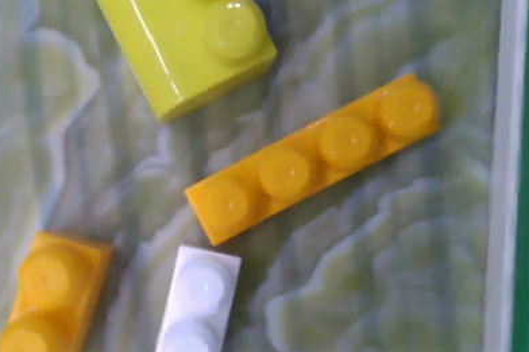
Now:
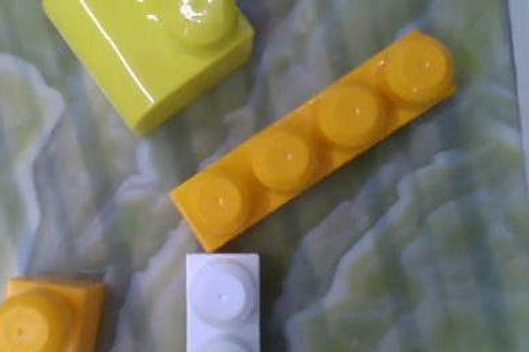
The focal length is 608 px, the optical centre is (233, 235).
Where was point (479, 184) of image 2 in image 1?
[449, 209]
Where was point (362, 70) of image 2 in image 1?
[362, 103]
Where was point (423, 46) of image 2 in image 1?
[415, 90]
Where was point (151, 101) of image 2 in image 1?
[179, 98]
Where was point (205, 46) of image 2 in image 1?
[234, 60]
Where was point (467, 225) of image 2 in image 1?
[433, 244]
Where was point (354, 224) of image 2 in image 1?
[337, 228]
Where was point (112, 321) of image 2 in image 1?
[115, 280]
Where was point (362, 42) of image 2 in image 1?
[369, 71]
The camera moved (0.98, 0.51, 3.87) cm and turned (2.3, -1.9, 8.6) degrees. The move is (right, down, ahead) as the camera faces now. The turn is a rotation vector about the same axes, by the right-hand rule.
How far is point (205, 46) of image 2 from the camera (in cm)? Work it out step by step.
Same point in image 1: (234, 60)
Lens distortion: small
With the camera's turn undone = (234, 60) rotated by (-2.3, 1.9, -8.6) degrees = (230, 86)
Shift in y = 86 − 46 = 40 px
Pixels from centre = 86 − 235 = -149 px
Depth = (focal length × move down − pixels from centre × move ahead) / shift = (608 × 0.51 − (-149) × 3.87) / 40 = (310.08 − (-576.63)) / 40 = 886.71 / 40 = 22.2 cm
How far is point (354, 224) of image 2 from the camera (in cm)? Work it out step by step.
Same point in image 1: (337, 228)
Lens distortion: small
With the camera's turn undone = (337, 228) rotated by (-2.3, 1.9, -8.6) degrees = (357, 235)
Shift in y = 235 − 224 = 11 px
Pixels from centre = 235 − 235 = 0 px
Depth = (focal length × move down − pixels from centre × move ahead) / shift = (608 × 0.51 − 0 × 3.87) / 11 = (310.08 − 0) / 11 = 310.08 / 11 = 28.2 cm
